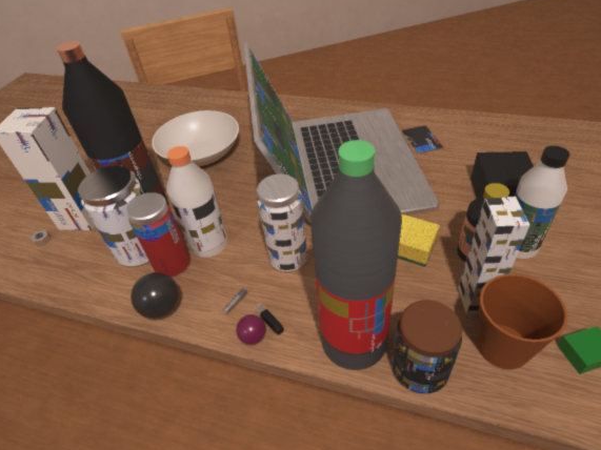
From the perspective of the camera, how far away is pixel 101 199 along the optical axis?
60.5 centimetres

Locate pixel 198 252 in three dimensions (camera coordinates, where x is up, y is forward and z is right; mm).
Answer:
(-45, 706, -166)

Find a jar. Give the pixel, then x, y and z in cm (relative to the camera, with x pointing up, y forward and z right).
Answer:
(426, 346), at (-12.8, 45.9, 13.3)

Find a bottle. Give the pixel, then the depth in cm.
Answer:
(103, 119), 61.5 cm

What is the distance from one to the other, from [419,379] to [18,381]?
63.74 inches

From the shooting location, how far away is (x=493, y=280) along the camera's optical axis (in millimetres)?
525

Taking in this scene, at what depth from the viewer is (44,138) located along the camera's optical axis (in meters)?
0.655

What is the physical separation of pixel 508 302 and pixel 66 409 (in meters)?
1.502

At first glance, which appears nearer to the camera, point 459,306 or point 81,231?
point 459,306

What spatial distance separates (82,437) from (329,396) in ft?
2.668

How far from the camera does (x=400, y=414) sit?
4.521 feet

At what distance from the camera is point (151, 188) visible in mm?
730

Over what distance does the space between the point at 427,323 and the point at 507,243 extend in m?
0.130

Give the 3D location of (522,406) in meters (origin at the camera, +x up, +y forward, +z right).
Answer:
(-0.212, 0.509, 0.259)

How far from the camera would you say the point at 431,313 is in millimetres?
486

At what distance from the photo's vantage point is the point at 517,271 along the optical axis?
642 mm

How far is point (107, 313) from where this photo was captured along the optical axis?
0.648 metres

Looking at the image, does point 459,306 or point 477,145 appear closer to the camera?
point 459,306
